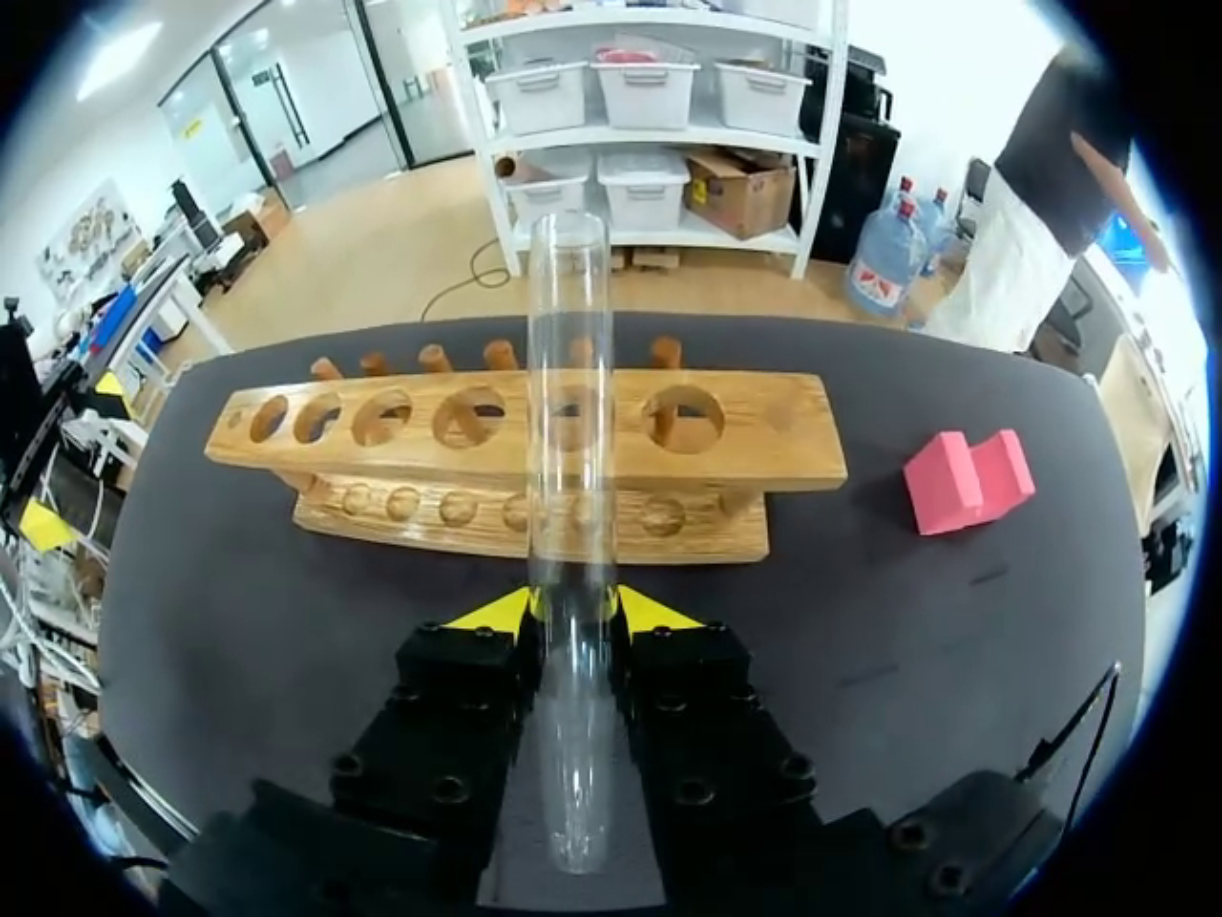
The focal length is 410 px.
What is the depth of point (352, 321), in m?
1.53
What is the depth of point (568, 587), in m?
0.09
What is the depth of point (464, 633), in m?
0.08
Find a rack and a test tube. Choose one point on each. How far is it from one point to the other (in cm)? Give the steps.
Rack: pixel (697, 234), depth ~ 126.9 cm
Test tube: pixel (569, 488), depth ~ 9.0 cm
Offset in the image plane ~ 86.4 cm
Depth offset = 126.9 - 9.0 = 117.9 cm
Straight-line distance = sqrt(offset in the image plane**2 + depth offset**2) = sqrt(86.4**2 + 117.9**2) = 146.2 cm
